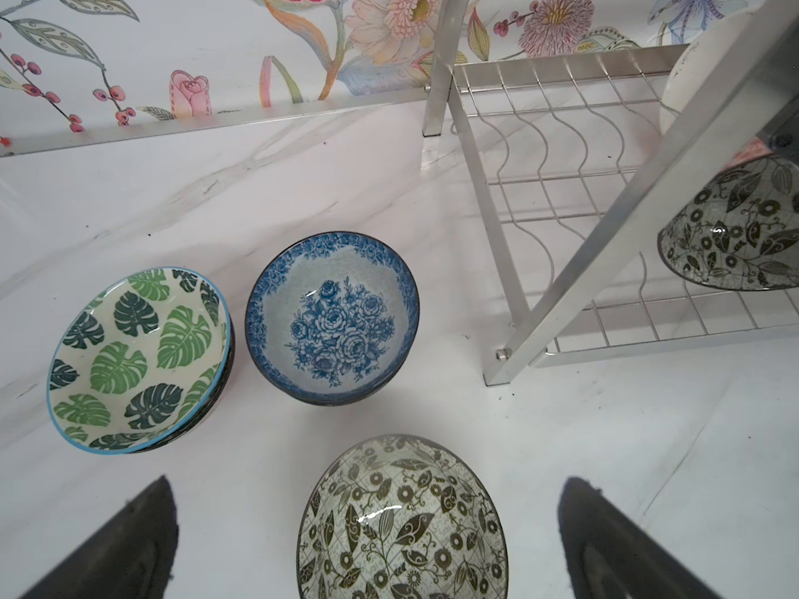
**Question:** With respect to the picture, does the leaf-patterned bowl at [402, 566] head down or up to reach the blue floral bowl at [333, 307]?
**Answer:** up

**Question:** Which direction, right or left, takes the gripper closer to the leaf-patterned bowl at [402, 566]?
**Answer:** right

